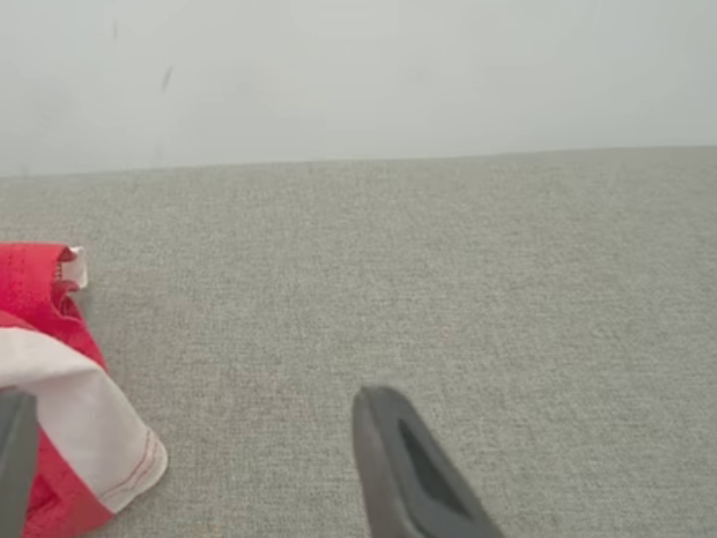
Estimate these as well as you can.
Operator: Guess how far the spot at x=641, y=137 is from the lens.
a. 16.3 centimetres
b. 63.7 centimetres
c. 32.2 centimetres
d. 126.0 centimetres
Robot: b. 63.7 centimetres
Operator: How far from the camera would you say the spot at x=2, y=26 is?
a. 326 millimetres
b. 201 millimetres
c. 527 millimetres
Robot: c. 527 millimetres
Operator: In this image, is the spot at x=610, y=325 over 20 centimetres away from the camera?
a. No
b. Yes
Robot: b. Yes
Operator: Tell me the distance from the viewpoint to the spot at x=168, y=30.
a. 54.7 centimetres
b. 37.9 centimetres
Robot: a. 54.7 centimetres
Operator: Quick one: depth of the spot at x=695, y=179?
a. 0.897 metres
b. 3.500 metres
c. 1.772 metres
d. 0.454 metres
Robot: d. 0.454 metres
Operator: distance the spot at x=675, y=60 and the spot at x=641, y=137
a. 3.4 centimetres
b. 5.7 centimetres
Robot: b. 5.7 centimetres
